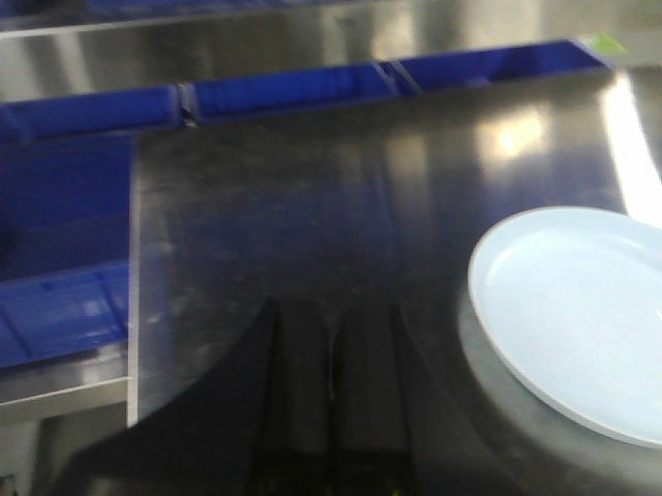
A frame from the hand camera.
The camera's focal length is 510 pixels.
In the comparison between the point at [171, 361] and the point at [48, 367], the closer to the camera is the point at [171, 361].
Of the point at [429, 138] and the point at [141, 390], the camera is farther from the point at [429, 138].
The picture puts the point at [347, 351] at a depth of 9.5 cm.
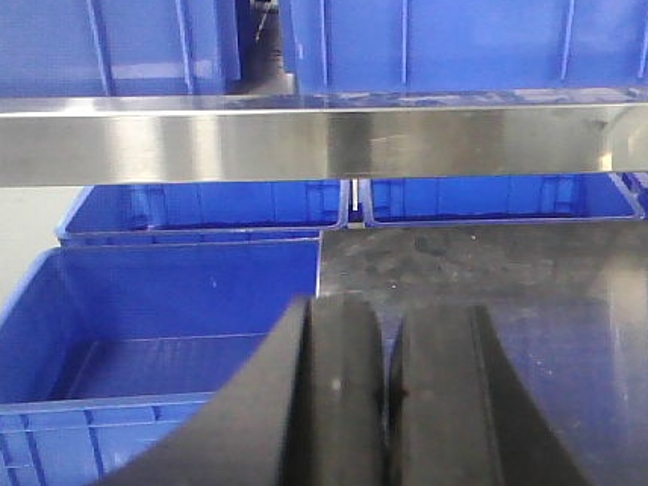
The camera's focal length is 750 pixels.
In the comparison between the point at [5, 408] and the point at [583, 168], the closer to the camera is the point at [583, 168].
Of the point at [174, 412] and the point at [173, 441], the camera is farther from the point at [174, 412].
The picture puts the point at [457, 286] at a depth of 53.2 cm.
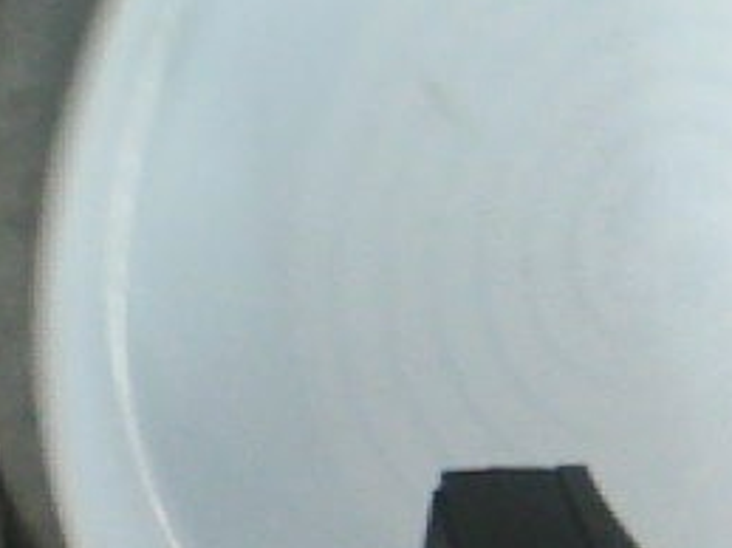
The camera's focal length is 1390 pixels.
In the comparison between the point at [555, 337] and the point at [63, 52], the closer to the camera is the point at [63, 52].
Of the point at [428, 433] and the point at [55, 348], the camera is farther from the point at [428, 433].
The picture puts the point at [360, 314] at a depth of 18.1 cm.
